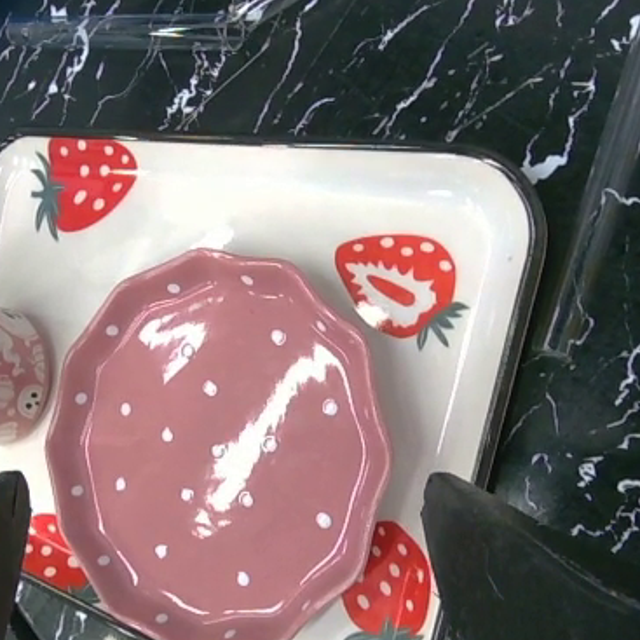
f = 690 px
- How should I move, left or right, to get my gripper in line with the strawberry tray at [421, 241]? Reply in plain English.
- Right, I think.
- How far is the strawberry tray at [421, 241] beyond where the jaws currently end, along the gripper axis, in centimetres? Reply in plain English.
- Approx. 16.9 cm.
